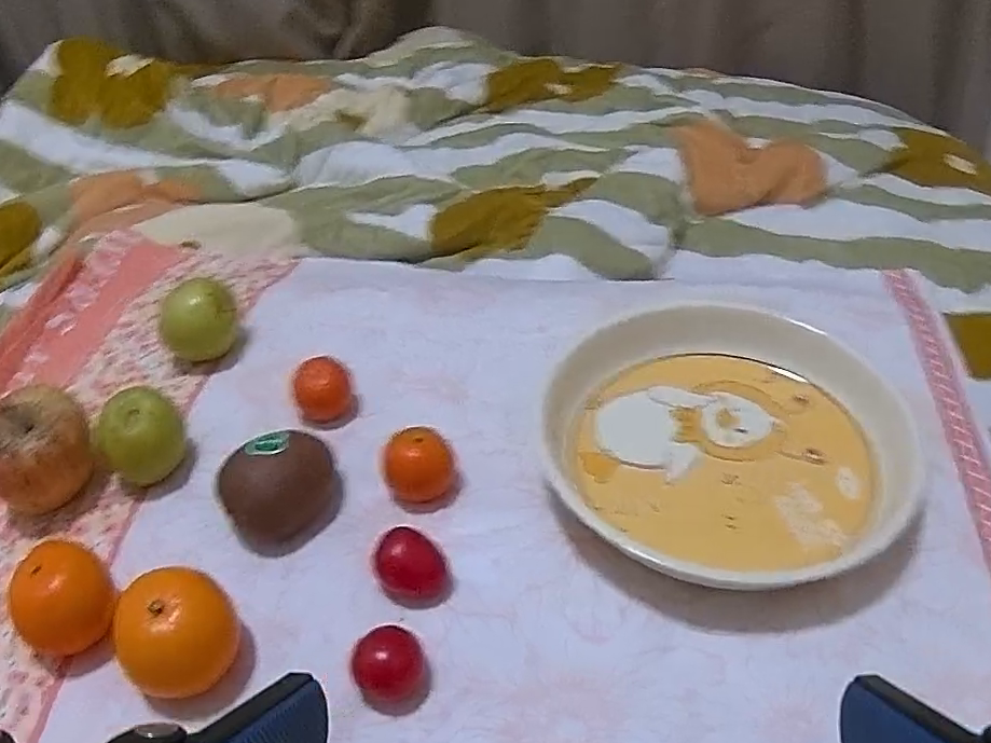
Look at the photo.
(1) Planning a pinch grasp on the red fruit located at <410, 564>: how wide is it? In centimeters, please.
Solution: around 4cm
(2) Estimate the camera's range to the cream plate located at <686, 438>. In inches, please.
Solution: around 17in
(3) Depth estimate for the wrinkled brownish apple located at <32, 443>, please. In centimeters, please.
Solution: around 36cm
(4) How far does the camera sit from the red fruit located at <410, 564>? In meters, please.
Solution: around 0.36m
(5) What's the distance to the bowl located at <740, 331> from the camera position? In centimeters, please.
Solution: around 47cm
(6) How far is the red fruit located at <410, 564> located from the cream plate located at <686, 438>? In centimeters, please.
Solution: around 17cm
